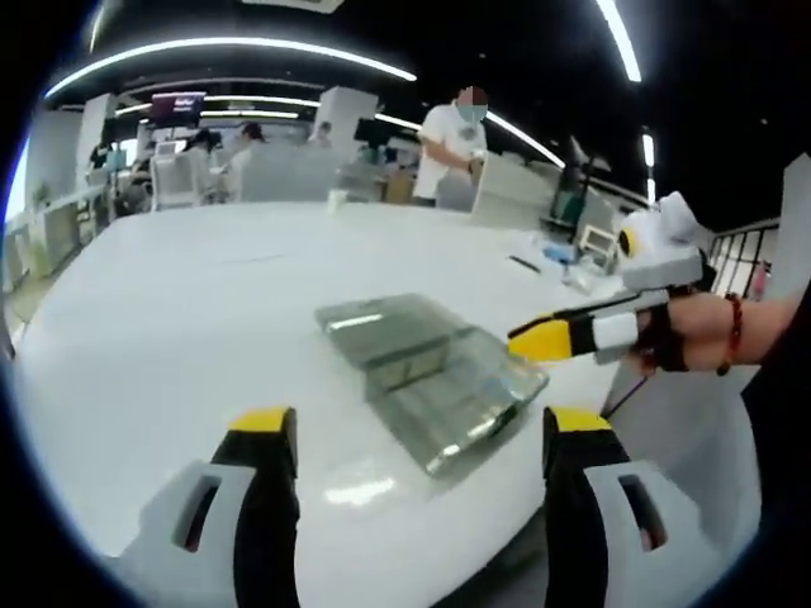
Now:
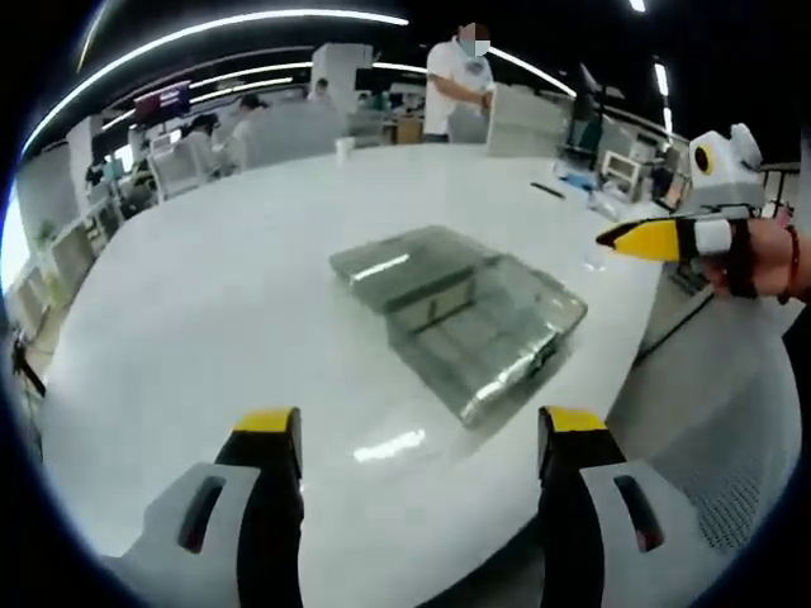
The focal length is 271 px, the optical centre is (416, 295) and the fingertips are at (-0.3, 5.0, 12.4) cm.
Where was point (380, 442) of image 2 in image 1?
[351, 485]
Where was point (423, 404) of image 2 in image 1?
[393, 456]
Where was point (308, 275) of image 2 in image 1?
[291, 320]
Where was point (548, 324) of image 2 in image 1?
[511, 392]
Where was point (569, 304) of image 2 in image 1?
[532, 374]
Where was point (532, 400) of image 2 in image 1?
[492, 459]
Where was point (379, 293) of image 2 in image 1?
[360, 351]
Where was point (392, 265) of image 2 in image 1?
[370, 320]
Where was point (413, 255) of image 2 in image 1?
[392, 318]
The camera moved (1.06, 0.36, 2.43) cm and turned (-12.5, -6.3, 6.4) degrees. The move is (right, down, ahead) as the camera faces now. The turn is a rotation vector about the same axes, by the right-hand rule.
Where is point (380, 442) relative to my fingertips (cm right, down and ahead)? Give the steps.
Match in image 1: (351, 485)
Lens distortion: too large to triangulate
Depth ≈ 17.4 cm
Right of the camera ≈ -2.6 cm
Down from the camera ≈ 10.6 cm
Offset = (right, down, depth) - fingertips = (-2.6, 10.6, 17.4) - (-0.3, 5.0, 12.4) = (-2.3, 5.6, 5.0) cm
Between the fingers? no
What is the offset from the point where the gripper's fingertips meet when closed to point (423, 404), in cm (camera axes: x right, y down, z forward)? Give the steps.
Match in image 1: (393, 456)
Lens distortion: too large to triangulate
Depth ≈ 20.1 cm
Right of the camera ≈ 0.6 cm
Down from the camera ≈ 8.6 cm
Offset = (right, down, depth) - fingertips = (0.6, 8.6, 20.1) - (-0.3, 5.0, 12.4) = (0.9, 3.6, 7.7) cm
Between the fingers? no
